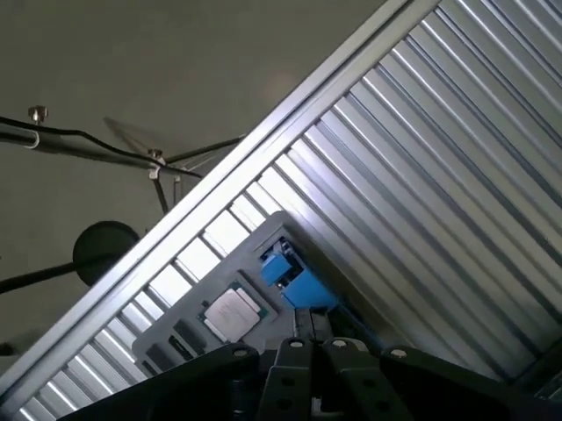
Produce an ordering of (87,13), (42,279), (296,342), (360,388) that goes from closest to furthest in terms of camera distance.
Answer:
(360,388) → (296,342) → (42,279) → (87,13)

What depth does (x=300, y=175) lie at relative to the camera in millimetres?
342

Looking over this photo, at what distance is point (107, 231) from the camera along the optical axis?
3.695ft

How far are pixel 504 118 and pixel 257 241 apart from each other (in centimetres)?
27.2

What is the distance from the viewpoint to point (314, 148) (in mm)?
342

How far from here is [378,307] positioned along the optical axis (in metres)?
0.343

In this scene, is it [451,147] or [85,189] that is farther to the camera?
[85,189]

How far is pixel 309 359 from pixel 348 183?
0.852 ft

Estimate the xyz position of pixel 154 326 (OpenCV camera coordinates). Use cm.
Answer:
(-12.7, 11.4, 34.1)

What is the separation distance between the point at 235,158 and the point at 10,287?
722 mm

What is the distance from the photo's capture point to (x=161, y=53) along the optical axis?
1.148 metres

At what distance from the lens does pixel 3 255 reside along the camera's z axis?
1183 millimetres

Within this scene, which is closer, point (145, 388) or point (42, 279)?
point (145, 388)

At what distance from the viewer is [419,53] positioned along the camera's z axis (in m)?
0.337

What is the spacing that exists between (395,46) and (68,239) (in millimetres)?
1228

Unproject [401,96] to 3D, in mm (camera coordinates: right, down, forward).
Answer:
(118, -115, 339)

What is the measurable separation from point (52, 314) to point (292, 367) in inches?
55.42

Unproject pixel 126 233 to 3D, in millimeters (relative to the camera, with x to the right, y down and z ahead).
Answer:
(-513, 70, 1128)

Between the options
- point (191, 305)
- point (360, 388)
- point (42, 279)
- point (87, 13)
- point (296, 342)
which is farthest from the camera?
point (87, 13)

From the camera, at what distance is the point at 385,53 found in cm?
33.8

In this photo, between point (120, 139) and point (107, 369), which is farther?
point (120, 139)

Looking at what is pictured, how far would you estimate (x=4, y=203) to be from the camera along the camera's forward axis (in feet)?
3.828

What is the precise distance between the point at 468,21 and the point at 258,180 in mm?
260
